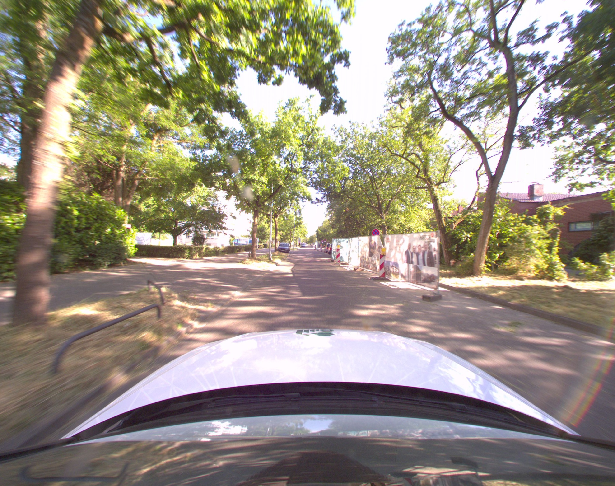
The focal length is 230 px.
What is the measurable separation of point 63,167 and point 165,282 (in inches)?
207

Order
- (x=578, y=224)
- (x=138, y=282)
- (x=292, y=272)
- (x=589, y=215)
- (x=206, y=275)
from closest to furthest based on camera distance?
(x=138, y=282), (x=206, y=275), (x=292, y=272), (x=589, y=215), (x=578, y=224)

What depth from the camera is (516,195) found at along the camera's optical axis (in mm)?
26895

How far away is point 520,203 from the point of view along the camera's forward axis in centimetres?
2374

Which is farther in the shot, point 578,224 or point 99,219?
point 578,224

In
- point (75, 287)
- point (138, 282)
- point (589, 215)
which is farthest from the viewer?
point (589, 215)

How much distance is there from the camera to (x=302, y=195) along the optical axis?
1070 inches

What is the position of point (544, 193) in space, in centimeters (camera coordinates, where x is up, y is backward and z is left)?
(491, -2406, -2434)

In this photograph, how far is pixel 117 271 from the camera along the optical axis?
9.31m

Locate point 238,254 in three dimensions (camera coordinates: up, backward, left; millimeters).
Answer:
(-1386, -26160, 8385)

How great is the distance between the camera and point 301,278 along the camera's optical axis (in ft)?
33.6

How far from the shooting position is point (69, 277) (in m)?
7.65

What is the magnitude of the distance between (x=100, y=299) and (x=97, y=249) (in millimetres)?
6099

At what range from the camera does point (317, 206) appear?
21.8 meters

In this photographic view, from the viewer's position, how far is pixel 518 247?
10.5 metres

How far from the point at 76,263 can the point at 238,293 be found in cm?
646

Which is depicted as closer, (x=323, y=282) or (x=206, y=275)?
(x=323, y=282)

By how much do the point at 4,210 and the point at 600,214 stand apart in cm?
3406

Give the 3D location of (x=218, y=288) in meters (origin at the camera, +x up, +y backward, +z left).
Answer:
(-1.51, -7.45, 3.02)

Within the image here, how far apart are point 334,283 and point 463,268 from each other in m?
6.08

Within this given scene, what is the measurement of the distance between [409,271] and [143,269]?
11.2 meters

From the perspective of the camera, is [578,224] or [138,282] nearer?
[138,282]

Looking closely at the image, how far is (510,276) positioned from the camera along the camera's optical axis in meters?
10.1
